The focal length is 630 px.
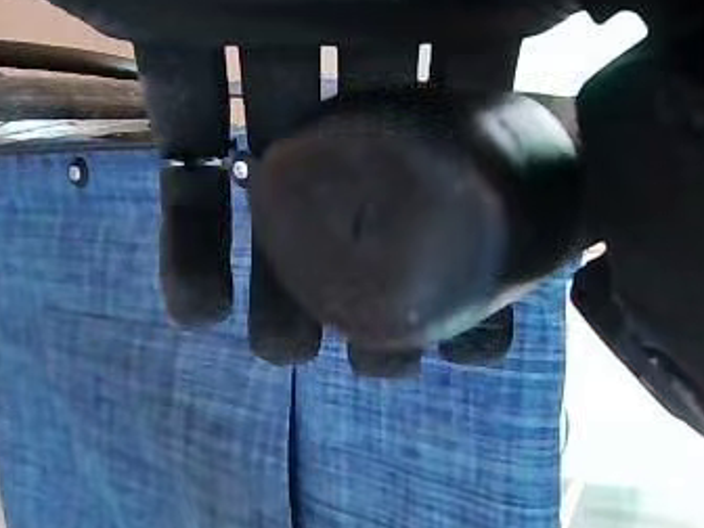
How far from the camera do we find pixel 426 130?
0.242ft

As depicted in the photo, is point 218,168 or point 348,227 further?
point 218,168

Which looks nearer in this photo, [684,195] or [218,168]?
[684,195]

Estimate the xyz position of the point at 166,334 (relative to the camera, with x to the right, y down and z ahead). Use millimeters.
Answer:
(-83, 31, 284)

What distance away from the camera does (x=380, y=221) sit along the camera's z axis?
0.077 m

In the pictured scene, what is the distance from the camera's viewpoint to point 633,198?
65 millimetres

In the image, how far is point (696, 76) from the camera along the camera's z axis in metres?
0.055

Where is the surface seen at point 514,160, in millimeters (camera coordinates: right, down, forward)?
(19, -12, 74)

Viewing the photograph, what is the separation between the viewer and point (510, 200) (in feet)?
0.239

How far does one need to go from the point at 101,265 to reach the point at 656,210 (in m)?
0.278

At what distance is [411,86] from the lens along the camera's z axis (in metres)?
0.086

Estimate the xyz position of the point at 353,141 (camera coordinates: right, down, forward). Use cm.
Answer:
(0.0, -1.5, 7.7)

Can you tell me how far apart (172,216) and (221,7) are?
0.242 ft

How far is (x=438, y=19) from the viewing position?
0.073 meters

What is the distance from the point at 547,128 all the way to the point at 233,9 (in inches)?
1.58

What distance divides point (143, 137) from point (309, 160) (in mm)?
234

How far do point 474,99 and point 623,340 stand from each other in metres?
0.035

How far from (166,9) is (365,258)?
0.036m

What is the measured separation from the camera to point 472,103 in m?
0.077

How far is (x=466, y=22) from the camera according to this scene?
7.4cm
